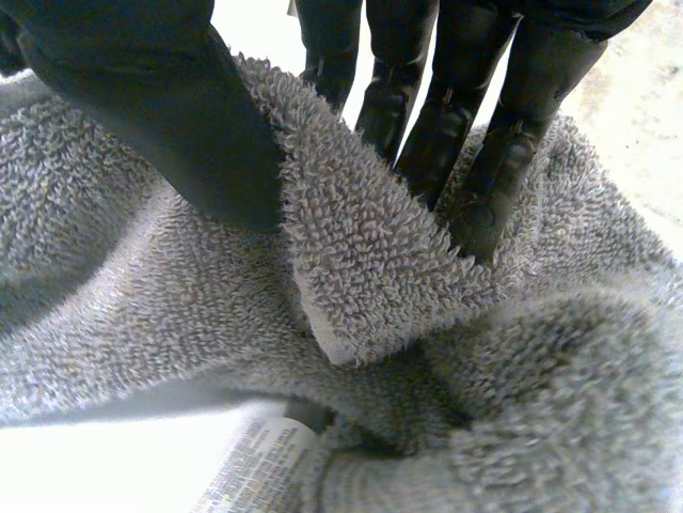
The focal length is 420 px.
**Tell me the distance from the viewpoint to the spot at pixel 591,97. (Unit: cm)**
Approx. 56.5cm

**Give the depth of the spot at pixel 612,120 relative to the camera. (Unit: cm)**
Approx. 55.7cm

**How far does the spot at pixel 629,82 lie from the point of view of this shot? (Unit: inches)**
Approx. 21.0in

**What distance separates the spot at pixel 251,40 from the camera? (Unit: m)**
Approx. 0.668m

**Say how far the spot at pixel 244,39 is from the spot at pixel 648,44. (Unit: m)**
Approx. 0.554m

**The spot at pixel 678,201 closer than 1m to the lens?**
Yes

